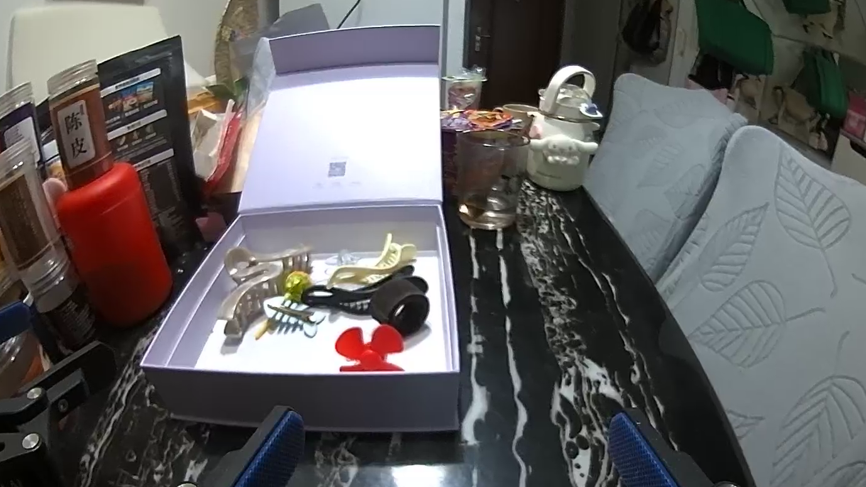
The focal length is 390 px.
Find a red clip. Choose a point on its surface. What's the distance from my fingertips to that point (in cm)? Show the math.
Where the fingertips would meet: pixel (460, 404), depth ≈ 12.9 cm
Red clip: pixel (386, 340), depth ≈ 26.2 cm
Ahead = object depth - fingertip depth = 26.2 - 12.9 = 13.3 cm
Right of the fingertips ≈ -5.0 cm
Down from the fingertips ≈ -0.7 cm
Total distance = √(ahead² + right² + down²) = √(13.3² + (-5.0)² + (-0.7)²) = 14.2 cm
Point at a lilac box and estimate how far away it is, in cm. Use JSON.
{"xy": [344, 168], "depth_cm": 38.4}
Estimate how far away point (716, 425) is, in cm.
24.7
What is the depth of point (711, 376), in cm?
36.5
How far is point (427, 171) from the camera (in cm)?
39.1
